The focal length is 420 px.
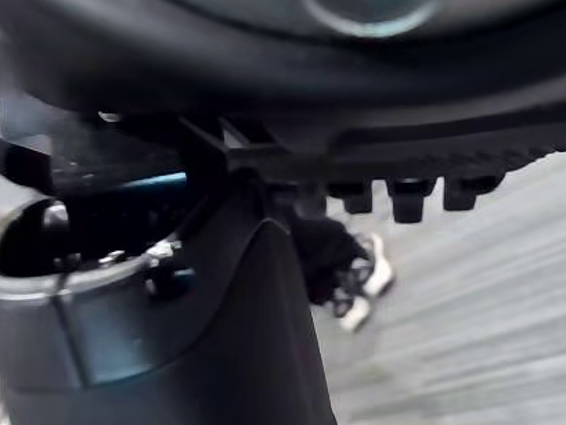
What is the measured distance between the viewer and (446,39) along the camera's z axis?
0.052 meters

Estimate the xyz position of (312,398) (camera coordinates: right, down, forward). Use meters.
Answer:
(0.006, 0.038, 0.084)

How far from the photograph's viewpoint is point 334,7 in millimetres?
50

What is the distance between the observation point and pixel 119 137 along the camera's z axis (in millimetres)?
70

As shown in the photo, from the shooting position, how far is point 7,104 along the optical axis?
0.075 meters

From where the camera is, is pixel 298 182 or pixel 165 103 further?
pixel 298 182

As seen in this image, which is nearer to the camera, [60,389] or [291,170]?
[60,389]

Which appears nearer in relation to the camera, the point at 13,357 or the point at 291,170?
the point at 13,357

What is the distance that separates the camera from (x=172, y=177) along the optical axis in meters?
0.070

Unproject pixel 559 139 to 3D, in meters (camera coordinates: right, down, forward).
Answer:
(0.046, -0.012, 0.065)

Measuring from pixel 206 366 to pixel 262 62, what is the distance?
0.044 m

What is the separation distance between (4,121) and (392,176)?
6.9 centimetres

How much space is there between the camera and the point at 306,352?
0.085 metres

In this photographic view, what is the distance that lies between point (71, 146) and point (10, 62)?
1.4 centimetres

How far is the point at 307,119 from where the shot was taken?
0.061m

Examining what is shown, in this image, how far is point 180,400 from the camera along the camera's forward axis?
0.205 feet

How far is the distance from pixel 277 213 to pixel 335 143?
0.023 metres

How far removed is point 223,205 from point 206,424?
3.4 centimetres

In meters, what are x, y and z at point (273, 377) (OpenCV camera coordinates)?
(-0.002, 0.029, 0.074)

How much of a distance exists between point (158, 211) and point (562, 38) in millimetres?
63

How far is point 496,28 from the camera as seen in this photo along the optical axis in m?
0.051
